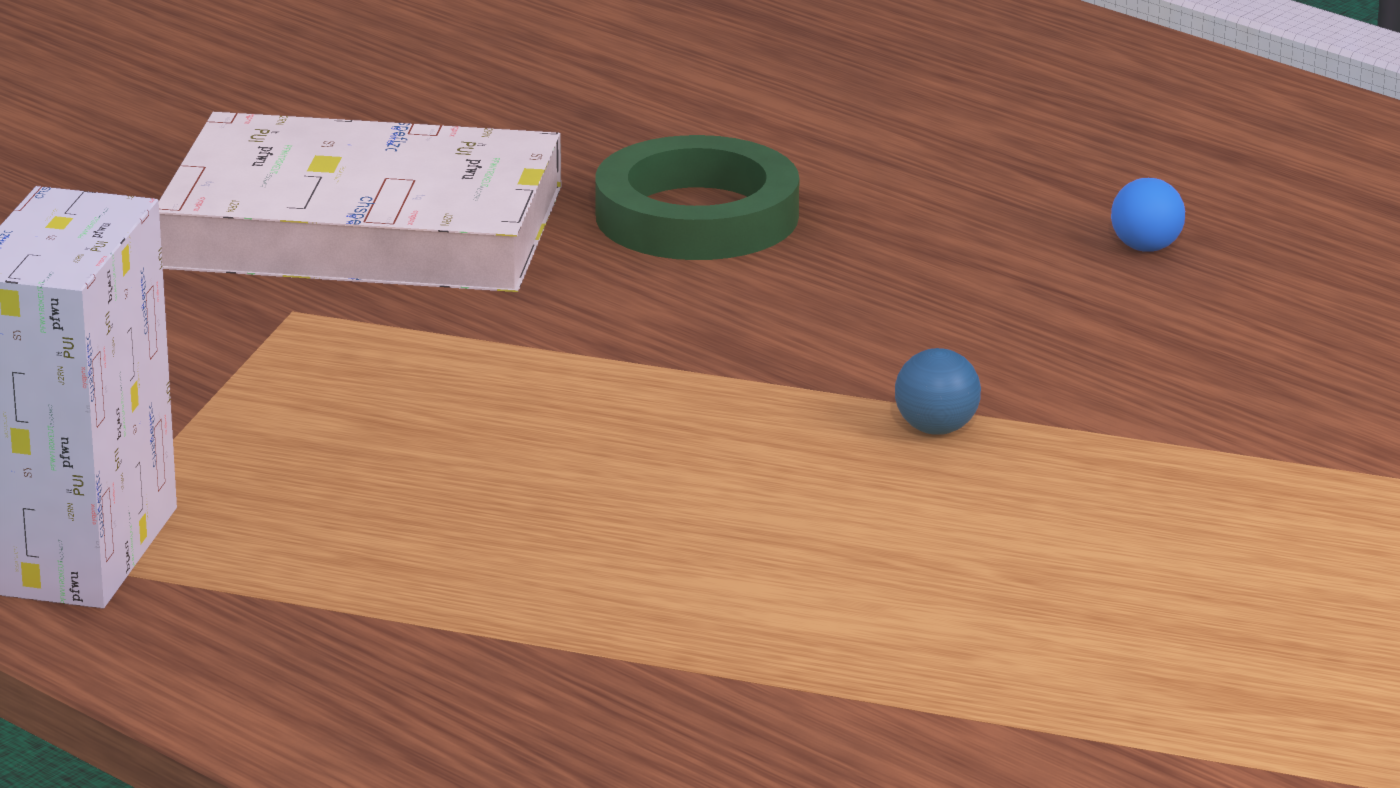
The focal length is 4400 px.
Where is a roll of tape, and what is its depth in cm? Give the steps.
Position in the image: (697, 224)
Endpoints: (595, 197), (798, 197)
Size in pixels = 798 - 595 = 203 px
Real size ≈ 11.0 cm
Depth = focal length · real size / size in pixels = 4400 · 11.0 / 203 = 238.4 cm
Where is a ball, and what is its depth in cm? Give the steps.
Position in the image: (937, 391)
Endpoints: (899, 372), (975, 410)
Size in pixels = √((975 - 899)² + (410 - 372)²) = 85 px
Real size ≈ 4.2 cm
Depth = focal length · real size / size in pixels = 4400 · 4.2 / 85 = 217.4 cm
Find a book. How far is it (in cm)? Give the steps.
Position in the image: (361, 201)
Endpoints: (166, 189), (549, 213)
Size in pixels = √((549 - 166)² + (213 - 189)²) = 384 px
Real size ≈ 20.8 cm
Depth = focal length · real size / size in pixels = 4400 · 20.8 / 384 = 238.3 cm
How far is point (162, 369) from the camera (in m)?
2.078
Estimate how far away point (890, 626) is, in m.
2.023
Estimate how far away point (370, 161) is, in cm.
240.2
